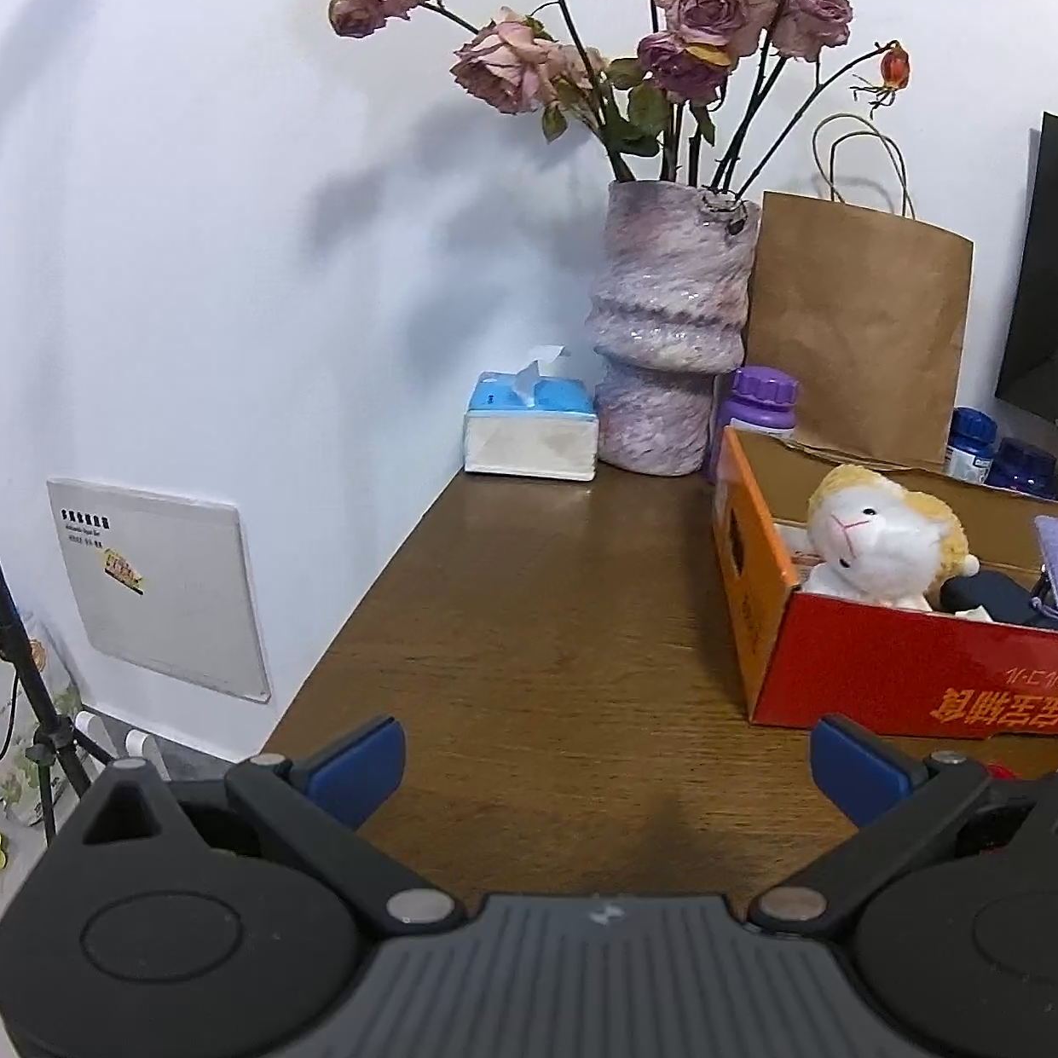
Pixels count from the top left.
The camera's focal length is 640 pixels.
### Would a gripper entering from the right border of the photo reach the plush toy sooner than one entering from the left border?
[1] yes
[2] no
1

### Which thirds line could the plush toy reach without crossing the centre of the frame: right or left?
[1] right
[2] left
1

